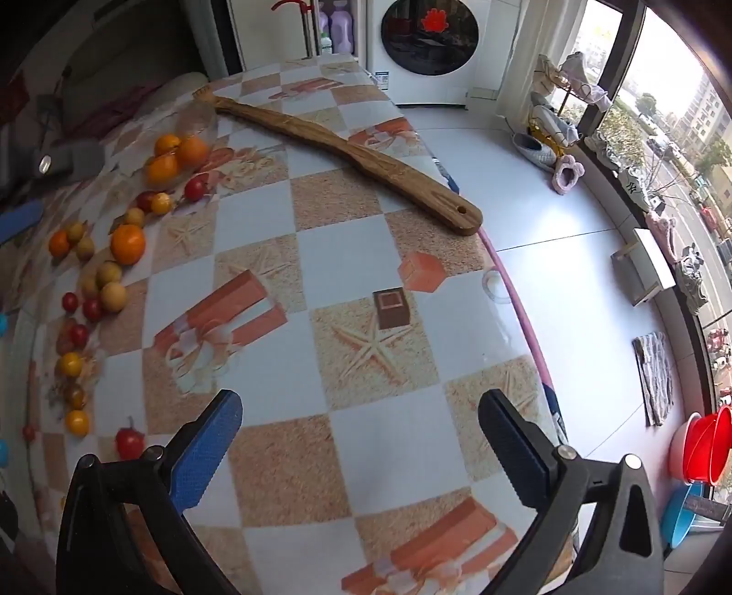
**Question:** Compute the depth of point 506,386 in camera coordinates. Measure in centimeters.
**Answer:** 14.8 centimeters

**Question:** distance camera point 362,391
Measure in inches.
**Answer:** 6.0 inches

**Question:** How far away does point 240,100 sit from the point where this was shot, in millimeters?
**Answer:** 299 millimeters

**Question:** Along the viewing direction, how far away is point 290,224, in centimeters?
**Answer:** 19.9 centimeters

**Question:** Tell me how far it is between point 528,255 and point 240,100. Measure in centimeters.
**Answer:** 95.2 centimeters

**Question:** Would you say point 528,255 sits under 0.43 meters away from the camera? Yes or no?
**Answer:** No

